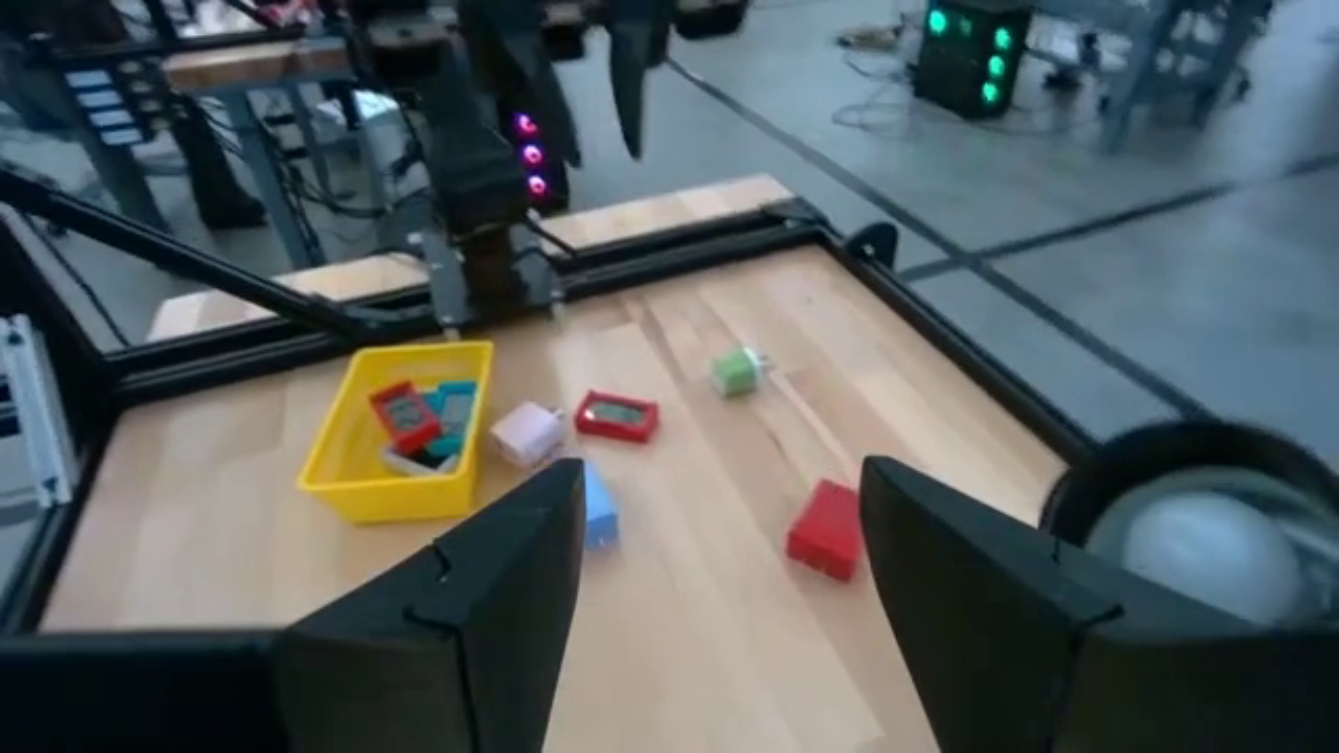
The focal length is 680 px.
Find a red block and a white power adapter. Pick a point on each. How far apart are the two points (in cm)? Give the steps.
Red block: pixel (825, 540), depth ≈ 43.9 cm
White power adapter: pixel (528, 431), depth ≈ 52.7 cm
Offset in the image plane ≈ 21.9 cm
Depth offset = 52.7 - 43.9 = 8.8 cm
Total distance = √(offset in the image plane² + depth offset²) = √(21.9² + 8.8²) = 23.6 cm
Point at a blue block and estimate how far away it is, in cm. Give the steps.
Pixel: (601, 515)
Edge pixels: (600, 475), (600, 546)
Apparent size = 546 - 475 = 71 px
Actual size ≈ 5.1 cm
Depth = focal length · actual size / apparent size = 680 · 5.1 / 71 = 48.8 cm
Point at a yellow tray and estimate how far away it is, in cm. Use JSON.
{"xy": [373, 494], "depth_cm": 45.9}
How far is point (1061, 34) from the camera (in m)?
3.331
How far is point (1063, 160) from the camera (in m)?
2.908
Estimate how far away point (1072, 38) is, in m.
3.309
